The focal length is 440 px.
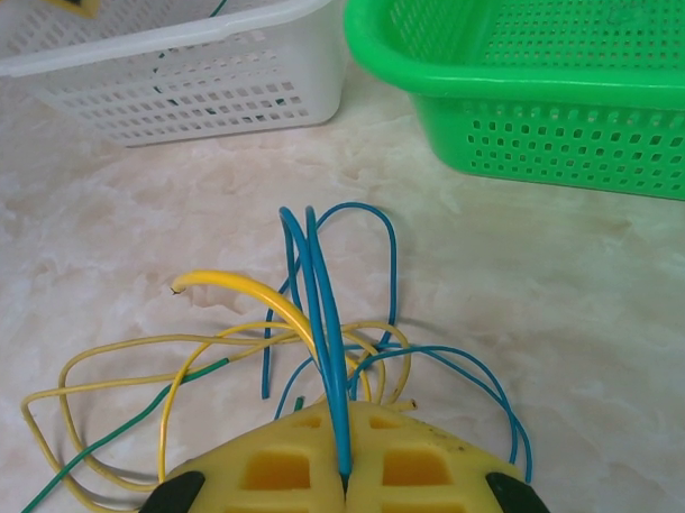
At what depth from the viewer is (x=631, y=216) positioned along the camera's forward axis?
223mm

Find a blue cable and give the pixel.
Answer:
[329,311]

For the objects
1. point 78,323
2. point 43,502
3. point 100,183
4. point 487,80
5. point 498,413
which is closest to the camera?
point 487,80

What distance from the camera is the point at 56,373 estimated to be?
25.9cm

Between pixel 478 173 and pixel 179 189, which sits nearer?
pixel 478 173

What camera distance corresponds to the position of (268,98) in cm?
28.3

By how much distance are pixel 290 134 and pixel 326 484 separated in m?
0.29

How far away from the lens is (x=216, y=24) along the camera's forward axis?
0.22m

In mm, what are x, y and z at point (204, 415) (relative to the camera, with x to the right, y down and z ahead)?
(-69, 81, 222)

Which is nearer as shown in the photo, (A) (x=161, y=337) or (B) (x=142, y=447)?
(B) (x=142, y=447)

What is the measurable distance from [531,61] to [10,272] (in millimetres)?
395

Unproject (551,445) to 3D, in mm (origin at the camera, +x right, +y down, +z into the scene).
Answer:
(86, 77, 178)

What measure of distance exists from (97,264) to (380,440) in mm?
286

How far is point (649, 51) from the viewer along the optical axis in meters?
0.27

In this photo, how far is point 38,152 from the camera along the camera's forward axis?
1.297ft

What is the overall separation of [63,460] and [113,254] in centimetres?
13.1

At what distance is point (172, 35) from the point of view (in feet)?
0.73

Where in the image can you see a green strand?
[107, 439]

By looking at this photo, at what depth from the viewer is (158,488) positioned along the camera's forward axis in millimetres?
61
